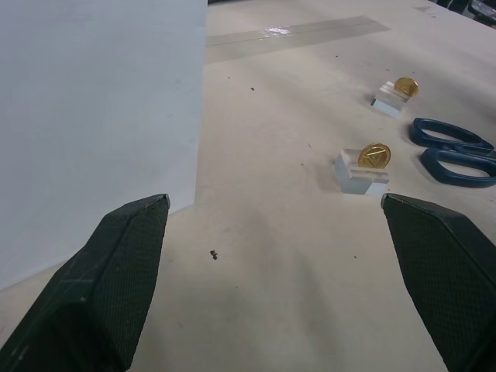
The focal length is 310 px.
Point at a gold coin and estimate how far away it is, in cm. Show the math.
Position in the image: (376, 154)
Opposite edges: (359, 156), (390, 156)
Apparent size = 390 - 359 = 31 px
Real size ~ 2.1 cm
Depth = focal length * real size / apparent size = 310 * 2.1 / 31 = 21.0 cm
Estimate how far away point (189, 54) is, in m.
0.121
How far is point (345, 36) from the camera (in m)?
0.435
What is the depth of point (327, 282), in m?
0.169
